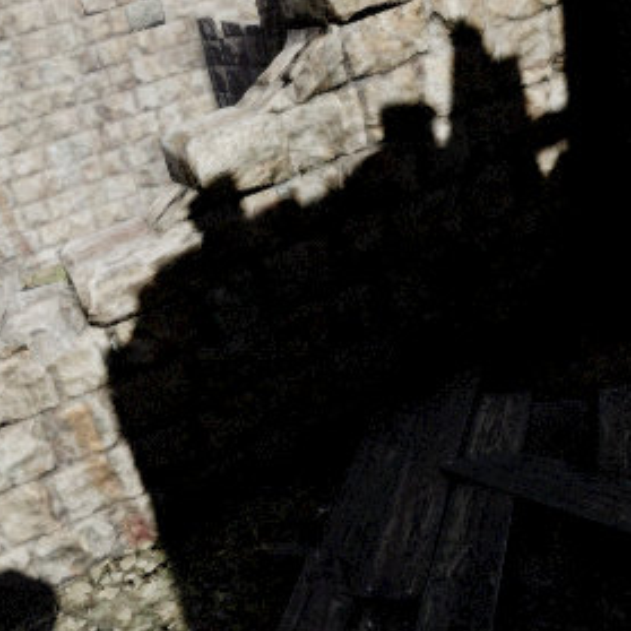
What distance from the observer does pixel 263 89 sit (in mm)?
5353

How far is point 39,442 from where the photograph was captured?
16.0ft

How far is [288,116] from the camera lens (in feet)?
16.6

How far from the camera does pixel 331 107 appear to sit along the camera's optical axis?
17.1 ft

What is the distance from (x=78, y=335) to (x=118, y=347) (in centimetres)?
30

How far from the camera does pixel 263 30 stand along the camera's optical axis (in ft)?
33.3

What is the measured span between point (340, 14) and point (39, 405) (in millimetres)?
3361

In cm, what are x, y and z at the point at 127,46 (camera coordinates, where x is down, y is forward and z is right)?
(-500, 1305, -350)

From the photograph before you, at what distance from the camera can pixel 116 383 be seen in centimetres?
502

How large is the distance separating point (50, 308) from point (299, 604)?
2.46 meters

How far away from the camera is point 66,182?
1316cm

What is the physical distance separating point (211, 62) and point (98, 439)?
10.2 meters

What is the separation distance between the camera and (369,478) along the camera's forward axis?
210 inches

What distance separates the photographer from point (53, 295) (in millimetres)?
4773

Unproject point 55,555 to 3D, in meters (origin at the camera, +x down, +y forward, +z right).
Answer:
(1.82, 5.18, -1.97)

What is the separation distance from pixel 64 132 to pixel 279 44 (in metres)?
5.14

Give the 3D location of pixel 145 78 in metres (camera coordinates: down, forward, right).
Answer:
(-4.49, 13.37, -3.23)
